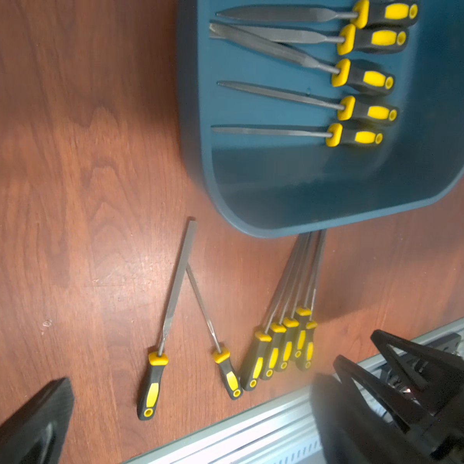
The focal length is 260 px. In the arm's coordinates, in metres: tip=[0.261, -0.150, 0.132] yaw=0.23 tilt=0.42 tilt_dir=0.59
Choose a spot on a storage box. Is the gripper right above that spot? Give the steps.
Storage box: pixel (311, 180)
Going straight down, the gripper lands at: (133, 259)
Offset right in the picture ≈ 0.159 m
Offset up in the picture ≈ 0.050 m
Picture right, in the arm's axes = (cos(yaw), sin(yaw)) = (cos(0.23), sin(0.23)) = (0.974, 0.228)
Picture up, in the arm's axes = (-sin(yaw), cos(yaw)) = (-0.228, 0.974)
Move = offset right × picture right + offset up × picture up = 0.159 × (0.974, 0.228) + 0.050 × (-0.228, 0.974) = (0.143, 0.085) m
Goal = tip + move = (0.261, -0.150) + (0.143, 0.085) = (0.404, -0.065) m
Distance to move = √(0.143² + 0.085²) = 0.166 m
Lined up (within 0.02 m)? 0.166 ≥ 0.02, so no
